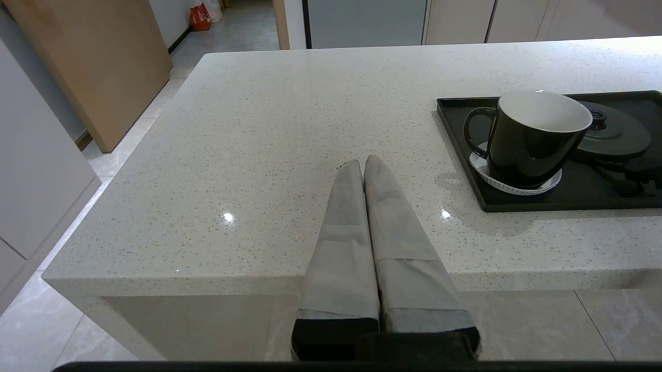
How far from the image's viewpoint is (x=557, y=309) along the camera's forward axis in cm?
117.2

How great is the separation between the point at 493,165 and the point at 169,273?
14.96 inches

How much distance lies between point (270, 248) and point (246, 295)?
2.15 inches

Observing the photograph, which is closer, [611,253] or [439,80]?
[611,253]

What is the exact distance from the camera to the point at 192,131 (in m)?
0.537

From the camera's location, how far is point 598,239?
357mm

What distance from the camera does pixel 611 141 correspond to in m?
0.451

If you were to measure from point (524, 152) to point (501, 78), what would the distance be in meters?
0.352

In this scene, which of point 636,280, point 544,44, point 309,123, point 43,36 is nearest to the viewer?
point 636,280

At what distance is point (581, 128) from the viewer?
13.10 inches

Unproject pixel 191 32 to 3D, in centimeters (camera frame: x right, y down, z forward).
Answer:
(-156.4, -176.3, 371.1)

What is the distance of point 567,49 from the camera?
723 mm

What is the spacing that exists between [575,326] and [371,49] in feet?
3.721

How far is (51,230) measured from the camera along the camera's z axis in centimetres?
151.1

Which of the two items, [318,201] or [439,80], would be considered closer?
[318,201]

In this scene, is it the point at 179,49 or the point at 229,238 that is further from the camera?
the point at 179,49

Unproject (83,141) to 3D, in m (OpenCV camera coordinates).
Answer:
(-1.475, -0.293, 1.974)

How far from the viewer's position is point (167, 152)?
0.499 meters

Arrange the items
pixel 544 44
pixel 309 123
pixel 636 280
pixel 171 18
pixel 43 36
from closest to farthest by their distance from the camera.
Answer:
pixel 636 280
pixel 309 123
pixel 544 44
pixel 43 36
pixel 171 18

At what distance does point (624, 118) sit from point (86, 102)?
7.448ft

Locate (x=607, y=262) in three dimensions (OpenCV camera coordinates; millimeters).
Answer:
(278, 72, 336)

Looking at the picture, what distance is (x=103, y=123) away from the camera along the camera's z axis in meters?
1.970

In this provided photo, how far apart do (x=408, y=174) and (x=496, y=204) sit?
0.365ft
